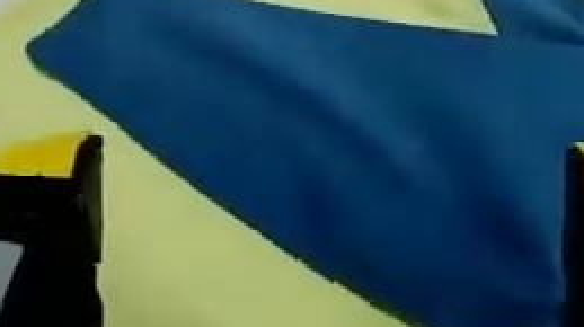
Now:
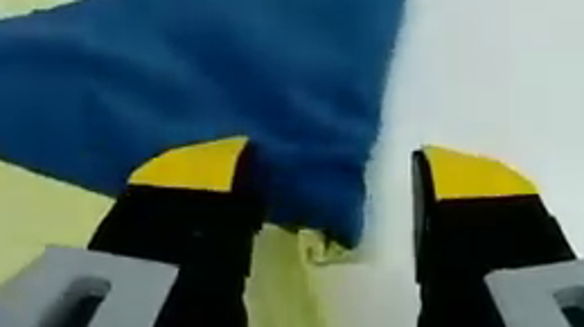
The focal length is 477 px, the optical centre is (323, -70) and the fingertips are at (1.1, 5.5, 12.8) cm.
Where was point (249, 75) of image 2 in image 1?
[493, 195]
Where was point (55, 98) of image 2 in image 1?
[252, 124]
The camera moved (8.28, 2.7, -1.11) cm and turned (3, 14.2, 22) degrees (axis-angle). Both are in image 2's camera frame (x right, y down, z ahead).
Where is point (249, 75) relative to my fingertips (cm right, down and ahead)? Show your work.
Same point in image 1: (493, 195)
Lens distortion: too large to triangulate
Depth by eye ≈ 16.7 cm
Right of the camera ≈ -2.7 cm
Down from the camera ≈ 5.3 cm
From the fingertips = (right, down, depth) - fingertips = (-2.7, 5.3, 16.7) - (1.1, 5.5, 12.8) = (-3.8, -0.2, 3.9) cm
Would closing now pinch that exact spot? no
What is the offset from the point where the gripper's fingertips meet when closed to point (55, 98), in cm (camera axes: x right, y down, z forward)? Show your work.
Same point in image 1: (252, 124)
Lens distortion: too large to triangulate
Depth by eye ≈ 18.3 cm
Right of the camera ≈ -12.2 cm
Down from the camera ≈ 7.6 cm
From the fingertips = (right, down, depth) - fingertips = (-12.2, 7.6, 18.3) - (1.1, 5.5, 12.8) = (-13.3, 2.1, 5.5) cm
Would closing now pinch that exact spot? no
